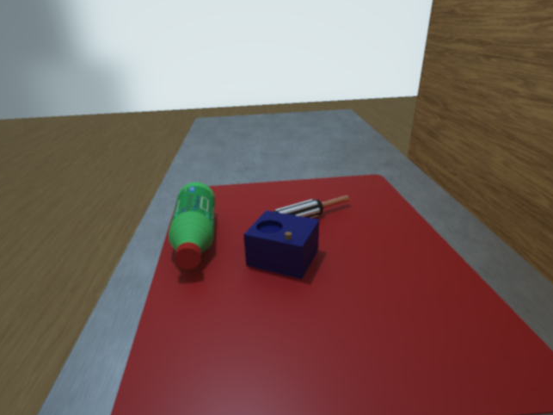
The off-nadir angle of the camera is 63 deg.
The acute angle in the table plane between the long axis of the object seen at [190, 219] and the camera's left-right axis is 82 deg.
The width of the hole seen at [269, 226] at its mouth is 0.03 metres.
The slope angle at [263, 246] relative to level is 90 deg.
